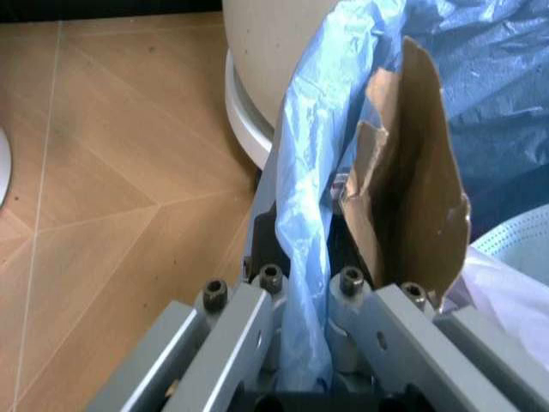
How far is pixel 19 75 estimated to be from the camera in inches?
22.81

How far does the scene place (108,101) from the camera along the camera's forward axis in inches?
22.92

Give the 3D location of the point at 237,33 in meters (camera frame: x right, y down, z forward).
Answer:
(-0.047, -0.177, 0.379)

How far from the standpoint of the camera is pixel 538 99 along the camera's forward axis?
0.490 ft

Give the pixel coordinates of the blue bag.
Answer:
(313,179)

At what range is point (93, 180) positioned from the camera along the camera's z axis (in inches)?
19.91

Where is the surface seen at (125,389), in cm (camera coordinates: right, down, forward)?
(-3.3, 3.1, 6.2)

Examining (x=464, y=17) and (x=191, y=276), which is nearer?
(x=464, y=17)

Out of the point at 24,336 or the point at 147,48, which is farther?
the point at 147,48

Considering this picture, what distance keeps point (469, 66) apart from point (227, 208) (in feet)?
1.39

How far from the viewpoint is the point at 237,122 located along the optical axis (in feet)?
1.62

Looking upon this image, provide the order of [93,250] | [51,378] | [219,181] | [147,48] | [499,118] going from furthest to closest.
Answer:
1. [147,48]
2. [219,181]
3. [93,250]
4. [51,378]
5. [499,118]

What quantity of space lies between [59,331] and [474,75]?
20.74 inches

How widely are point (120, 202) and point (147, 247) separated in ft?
0.29

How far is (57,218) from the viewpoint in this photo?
47.0cm

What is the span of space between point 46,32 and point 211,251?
57.0cm

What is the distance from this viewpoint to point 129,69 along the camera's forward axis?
62.5 centimetres

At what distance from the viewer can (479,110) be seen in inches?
6.29
